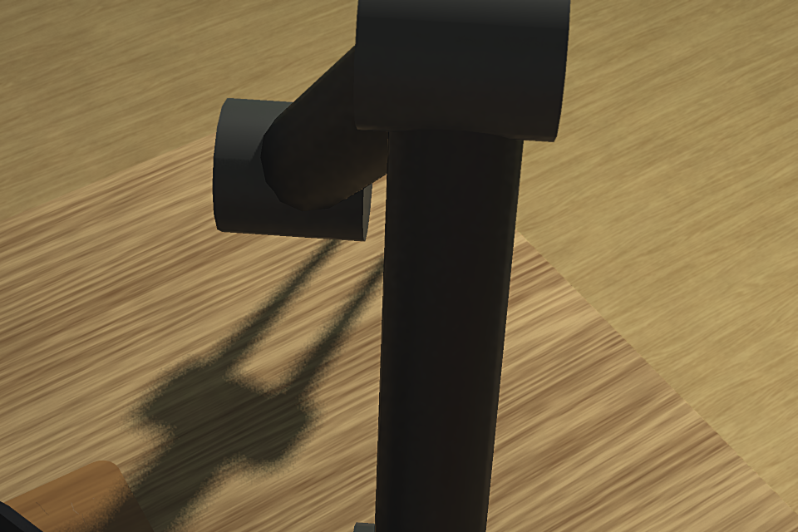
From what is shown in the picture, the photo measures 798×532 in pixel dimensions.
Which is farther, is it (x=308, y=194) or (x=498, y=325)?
(x=308, y=194)

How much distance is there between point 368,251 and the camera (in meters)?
1.103

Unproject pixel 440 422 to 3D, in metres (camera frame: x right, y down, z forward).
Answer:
(0.019, 0.073, 0.652)

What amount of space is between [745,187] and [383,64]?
1947mm

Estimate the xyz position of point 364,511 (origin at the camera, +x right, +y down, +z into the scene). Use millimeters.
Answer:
(-23, 165, 943)

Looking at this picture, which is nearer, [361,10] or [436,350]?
[361,10]

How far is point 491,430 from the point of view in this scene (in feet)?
2.220

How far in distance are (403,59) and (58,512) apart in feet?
1.707

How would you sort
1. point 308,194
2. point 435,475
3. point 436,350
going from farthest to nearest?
point 308,194, point 435,475, point 436,350

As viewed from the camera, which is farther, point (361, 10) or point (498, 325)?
point (498, 325)

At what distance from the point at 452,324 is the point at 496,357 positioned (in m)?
0.039

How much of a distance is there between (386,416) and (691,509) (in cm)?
35.8

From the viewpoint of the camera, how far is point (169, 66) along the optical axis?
2581 millimetres

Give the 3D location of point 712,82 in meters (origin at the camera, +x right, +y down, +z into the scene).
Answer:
(0.578, -0.337, 2.576)

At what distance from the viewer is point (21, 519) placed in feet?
2.918

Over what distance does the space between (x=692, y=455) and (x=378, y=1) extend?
0.541 metres

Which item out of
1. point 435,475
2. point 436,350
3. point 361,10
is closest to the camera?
point 361,10

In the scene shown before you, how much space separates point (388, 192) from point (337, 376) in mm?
431

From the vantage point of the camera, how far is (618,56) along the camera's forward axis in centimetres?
262.1

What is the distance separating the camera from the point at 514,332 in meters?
1.050

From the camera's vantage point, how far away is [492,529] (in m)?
0.935

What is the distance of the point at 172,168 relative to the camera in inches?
45.76

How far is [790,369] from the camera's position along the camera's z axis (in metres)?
2.129
